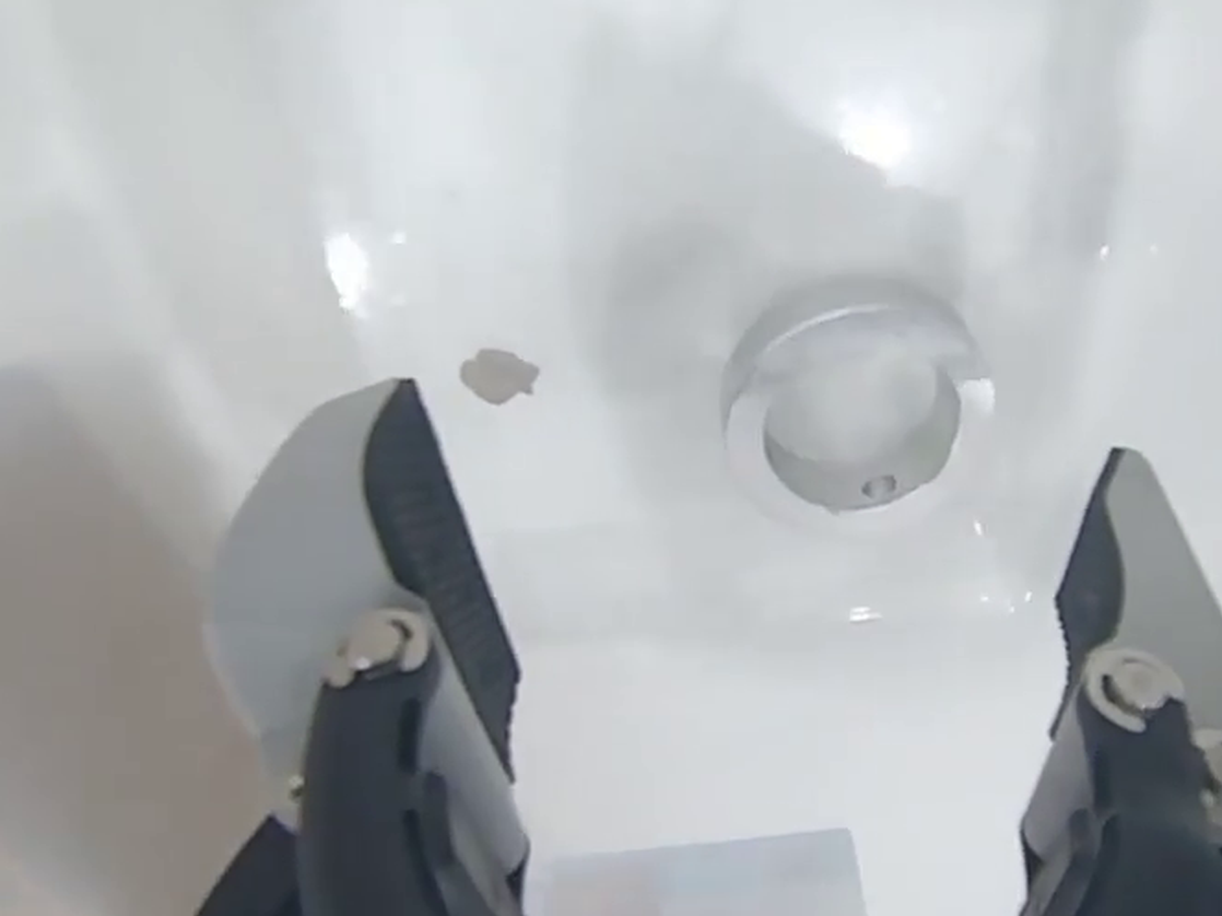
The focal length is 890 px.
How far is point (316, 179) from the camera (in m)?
0.146
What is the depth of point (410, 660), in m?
0.090
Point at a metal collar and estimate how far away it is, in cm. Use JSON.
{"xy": [848, 406], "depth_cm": 17.9}
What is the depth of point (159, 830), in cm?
14.9
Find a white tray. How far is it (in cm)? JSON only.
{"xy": [102, 30], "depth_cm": 13.0}
